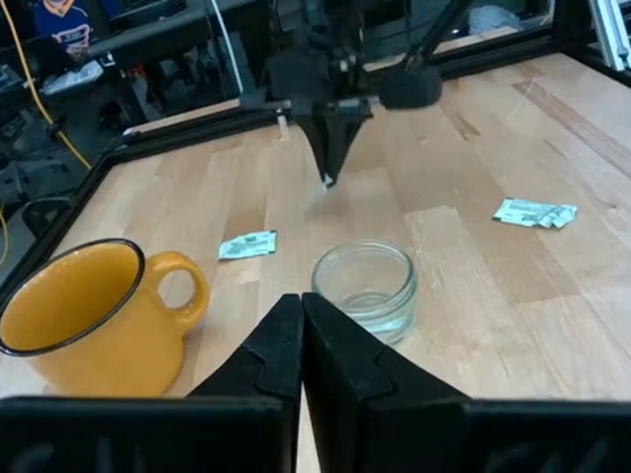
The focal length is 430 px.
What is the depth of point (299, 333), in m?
0.08
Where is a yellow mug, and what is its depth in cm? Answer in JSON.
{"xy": [129, 350], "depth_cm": 29.0}
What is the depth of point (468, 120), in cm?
53.4
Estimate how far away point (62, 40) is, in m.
2.13
